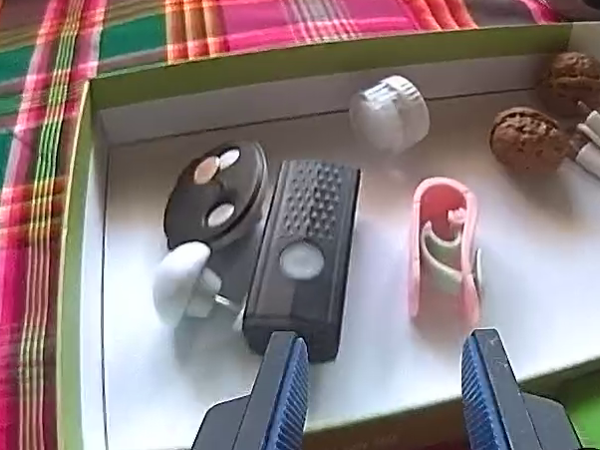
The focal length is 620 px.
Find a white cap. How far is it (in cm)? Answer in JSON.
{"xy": [390, 111], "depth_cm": 21.6}
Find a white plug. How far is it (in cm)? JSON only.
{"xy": [183, 278], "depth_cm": 16.4}
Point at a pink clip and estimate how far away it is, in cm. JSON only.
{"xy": [445, 248], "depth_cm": 18.9}
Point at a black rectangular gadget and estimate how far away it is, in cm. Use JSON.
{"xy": [305, 248], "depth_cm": 17.5}
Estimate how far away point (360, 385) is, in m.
0.17
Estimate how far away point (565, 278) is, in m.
0.20
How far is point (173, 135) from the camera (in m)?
0.23
